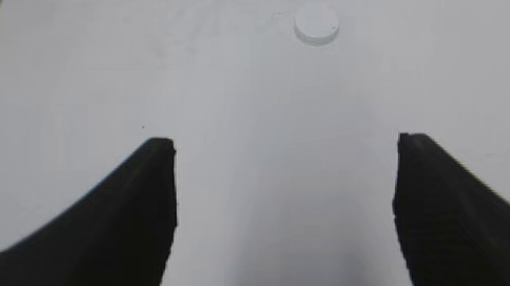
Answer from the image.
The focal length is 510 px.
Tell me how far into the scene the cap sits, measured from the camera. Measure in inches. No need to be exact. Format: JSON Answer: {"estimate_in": 18}
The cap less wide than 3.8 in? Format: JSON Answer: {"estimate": true}
